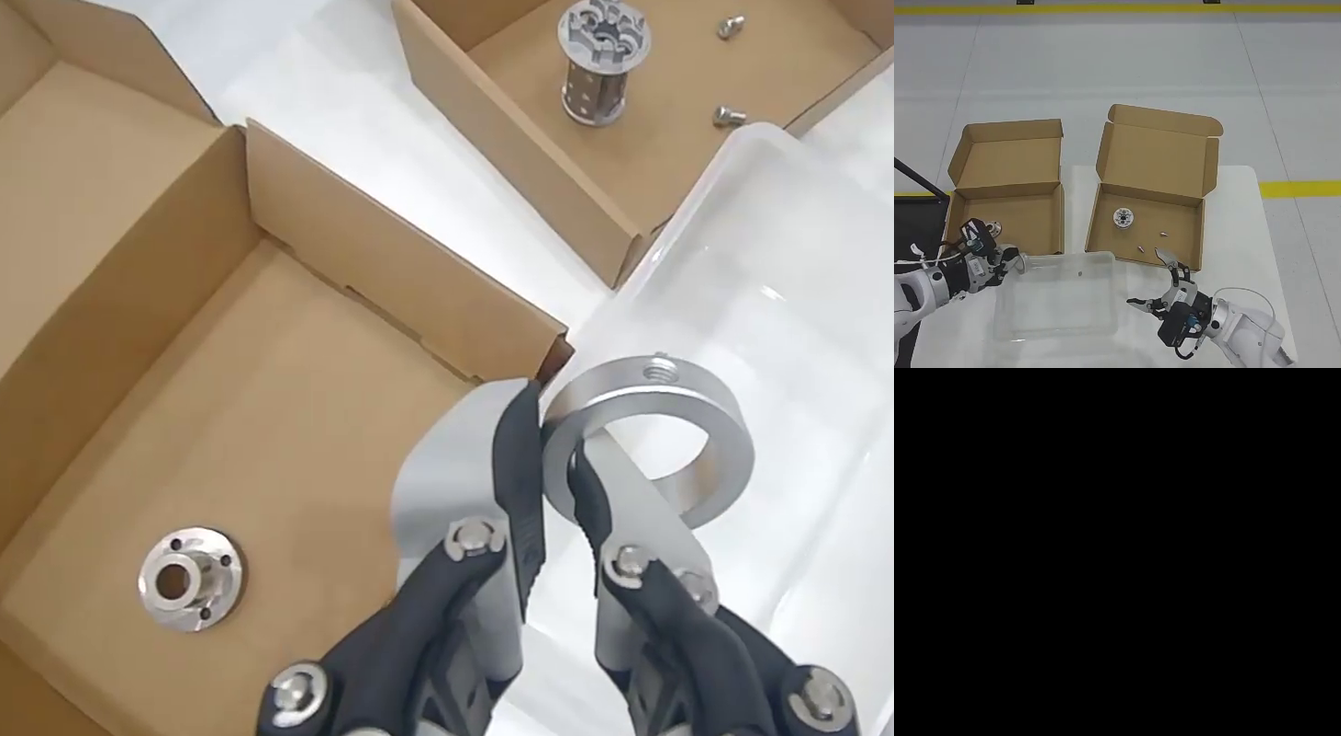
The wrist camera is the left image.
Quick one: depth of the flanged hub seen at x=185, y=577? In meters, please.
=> 0.308 m
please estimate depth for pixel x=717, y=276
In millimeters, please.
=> 336 mm
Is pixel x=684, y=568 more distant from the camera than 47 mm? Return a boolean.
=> true
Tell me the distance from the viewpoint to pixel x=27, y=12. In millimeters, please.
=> 372 mm
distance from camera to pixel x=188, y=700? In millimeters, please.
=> 296 mm
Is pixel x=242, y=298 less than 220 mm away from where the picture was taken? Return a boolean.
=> false
